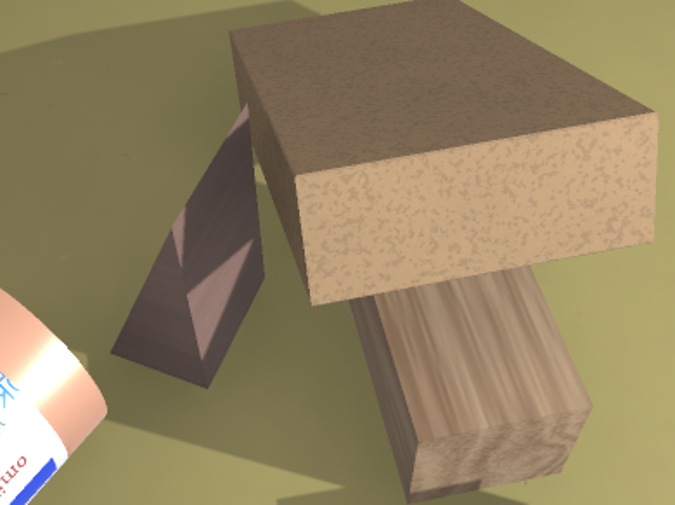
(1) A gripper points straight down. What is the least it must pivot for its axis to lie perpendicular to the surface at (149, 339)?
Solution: 90°
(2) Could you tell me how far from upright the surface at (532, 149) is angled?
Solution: 27°
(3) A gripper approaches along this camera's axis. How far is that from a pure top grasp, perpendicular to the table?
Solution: 36°
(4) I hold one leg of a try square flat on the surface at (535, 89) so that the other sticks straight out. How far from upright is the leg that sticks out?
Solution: 27°
